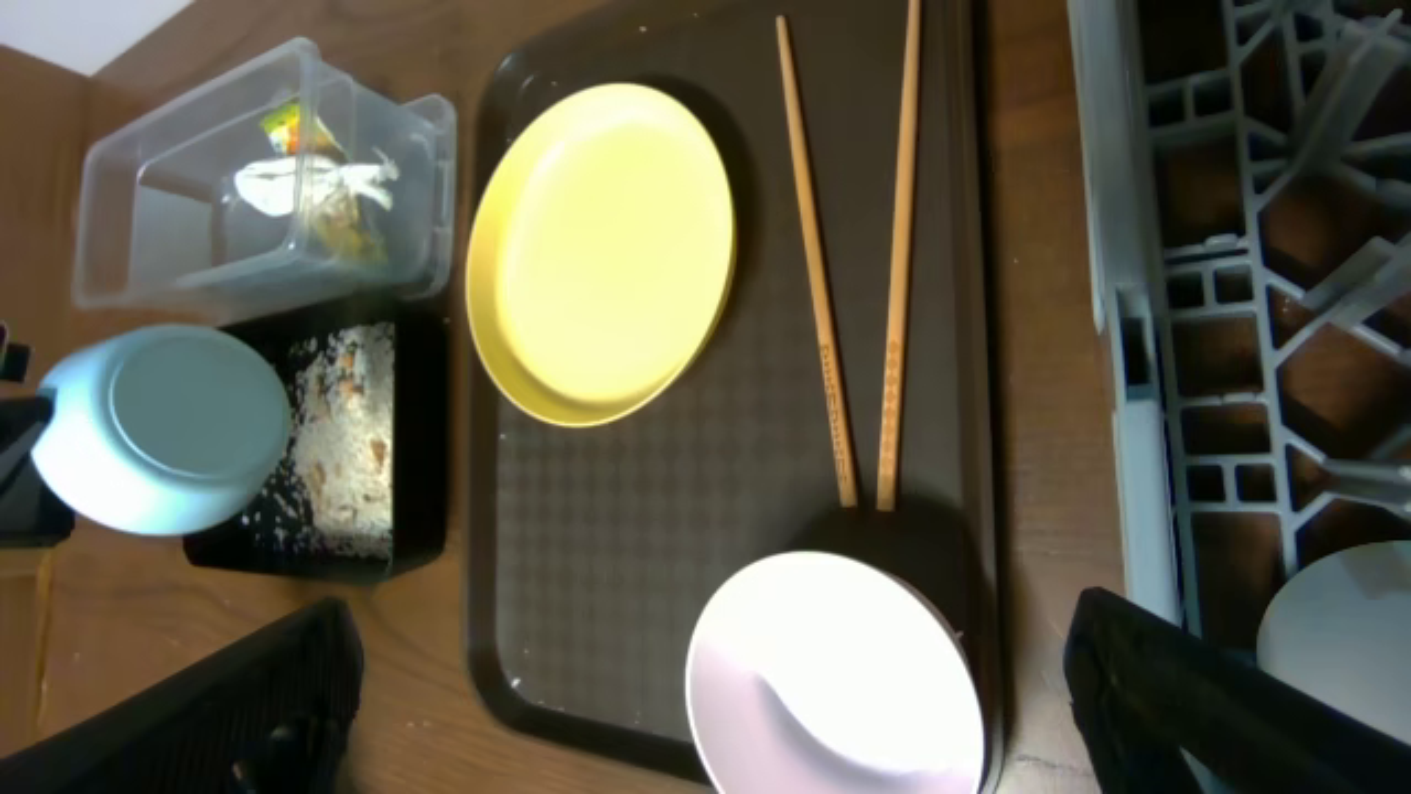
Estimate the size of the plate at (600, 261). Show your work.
Physical size ≈ 18.3 cm
Edge pixels: (546, 421), (656, 90)
Size in pixels = √((656 - 546)² + (421 - 90)²) = 349 px
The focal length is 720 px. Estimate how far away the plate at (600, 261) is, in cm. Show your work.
Depth = focal length · physical size / size in pixels = 720 · 18.3 / 349 = 37.8 cm
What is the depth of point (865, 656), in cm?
30.1
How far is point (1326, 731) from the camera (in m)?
0.060
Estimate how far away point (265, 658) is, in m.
0.080
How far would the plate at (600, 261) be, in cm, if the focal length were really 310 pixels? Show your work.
Depth = focal length · physical size / size in pixels = 310 · 18.3 / 349 = 16.3 cm
